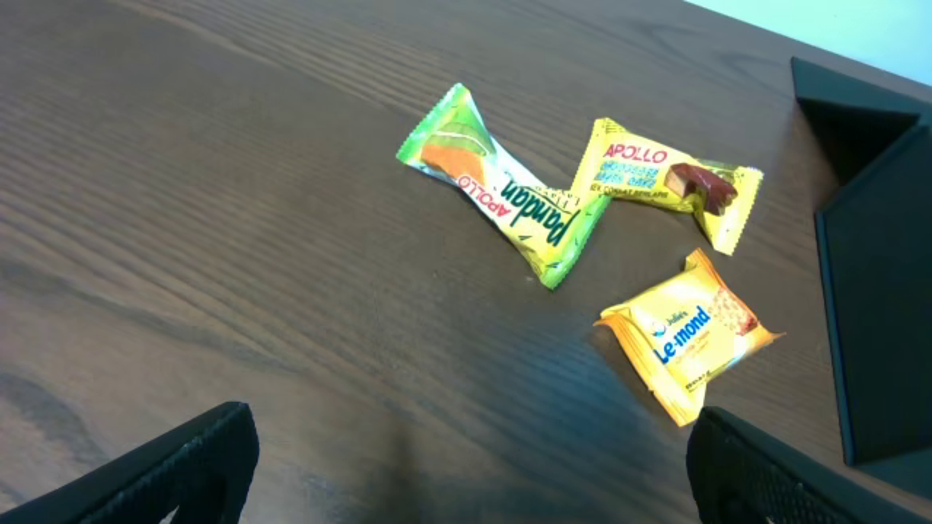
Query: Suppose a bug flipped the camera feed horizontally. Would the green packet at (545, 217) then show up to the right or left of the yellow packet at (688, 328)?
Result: right
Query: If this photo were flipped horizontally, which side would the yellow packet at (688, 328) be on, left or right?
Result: left
